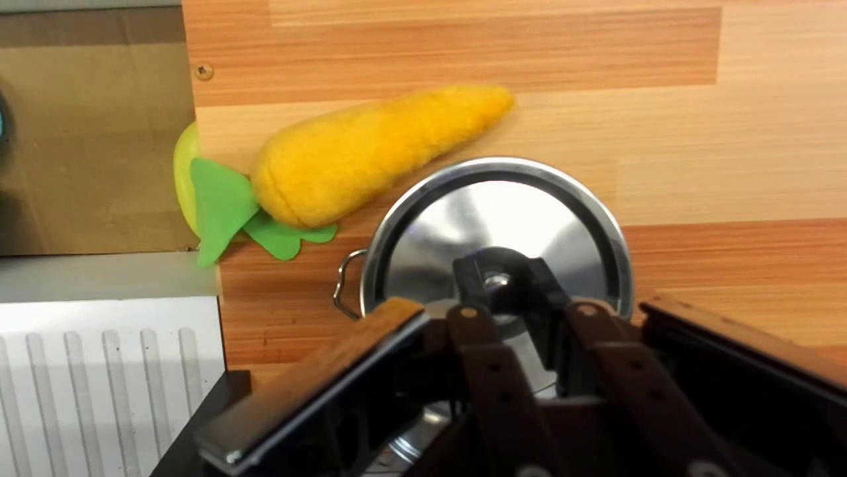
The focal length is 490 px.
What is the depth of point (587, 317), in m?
0.12
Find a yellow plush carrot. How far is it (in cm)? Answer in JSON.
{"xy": [336, 158], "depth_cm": 18.3}
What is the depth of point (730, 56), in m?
0.21
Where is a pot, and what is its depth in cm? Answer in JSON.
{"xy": [507, 203], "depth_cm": 17.8}
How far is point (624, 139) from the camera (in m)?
0.21
